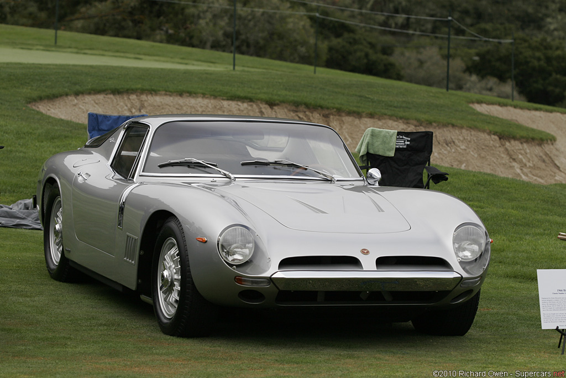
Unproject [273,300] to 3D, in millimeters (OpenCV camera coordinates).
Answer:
(-54, 660, 8836)

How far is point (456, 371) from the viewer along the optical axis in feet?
25.8

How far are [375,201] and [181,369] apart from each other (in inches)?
120

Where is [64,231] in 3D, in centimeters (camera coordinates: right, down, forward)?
(-188, 36, 1283)

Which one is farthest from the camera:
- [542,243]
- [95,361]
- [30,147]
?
[30,147]

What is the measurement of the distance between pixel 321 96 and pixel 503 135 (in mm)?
7255

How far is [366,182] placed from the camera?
1199 centimetres

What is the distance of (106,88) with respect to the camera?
48875 millimetres

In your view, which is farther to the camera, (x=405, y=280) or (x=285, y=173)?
(x=285, y=173)

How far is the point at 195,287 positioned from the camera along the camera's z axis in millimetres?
9023

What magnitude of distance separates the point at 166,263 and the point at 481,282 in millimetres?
2046

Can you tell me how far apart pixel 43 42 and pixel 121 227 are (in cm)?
7026

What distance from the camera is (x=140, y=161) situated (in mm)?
11336

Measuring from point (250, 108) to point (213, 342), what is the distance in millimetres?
42816

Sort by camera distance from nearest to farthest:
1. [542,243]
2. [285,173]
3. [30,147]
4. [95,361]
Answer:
1. [95,361]
2. [285,173]
3. [542,243]
4. [30,147]

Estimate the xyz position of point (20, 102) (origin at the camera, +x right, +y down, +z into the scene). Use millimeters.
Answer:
(-7629, -2519, 43375)

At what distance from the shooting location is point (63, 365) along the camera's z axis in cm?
774

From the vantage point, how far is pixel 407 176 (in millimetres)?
22875

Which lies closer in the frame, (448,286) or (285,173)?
(448,286)

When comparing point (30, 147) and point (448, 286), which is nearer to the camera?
point (448, 286)

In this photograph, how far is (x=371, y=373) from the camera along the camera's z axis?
765 cm

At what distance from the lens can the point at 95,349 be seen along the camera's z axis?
853 centimetres

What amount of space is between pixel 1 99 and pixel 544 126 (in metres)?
34.3
